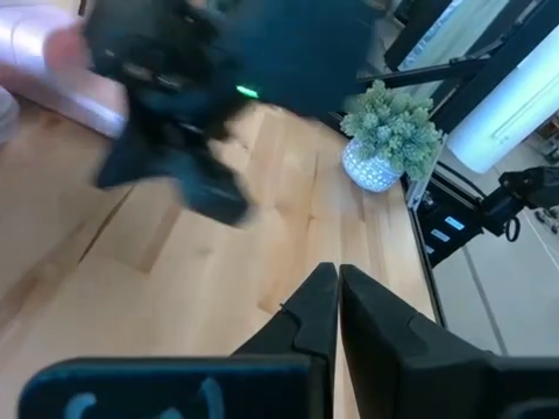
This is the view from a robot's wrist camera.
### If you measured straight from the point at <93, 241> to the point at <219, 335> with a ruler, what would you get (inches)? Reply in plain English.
Straight-line distance, the point at <93, 241> to the point at <219, 335>: 4.2 in.

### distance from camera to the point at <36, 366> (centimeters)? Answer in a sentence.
The point at <36, 366> lies at roughly 20.0 cm from the camera.

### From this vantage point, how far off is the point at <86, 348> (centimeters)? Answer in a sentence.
From where the picture was taken, the point at <86, 348> is about 21.7 cm away.

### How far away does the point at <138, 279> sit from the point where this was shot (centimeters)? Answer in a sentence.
The point at <138, 279> sits 26.0 cm from the camera.

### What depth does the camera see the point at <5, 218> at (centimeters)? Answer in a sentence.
The estimated depth of the point at <5, 218> from the camera is 24.1 cm.

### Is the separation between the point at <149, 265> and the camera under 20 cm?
Nope

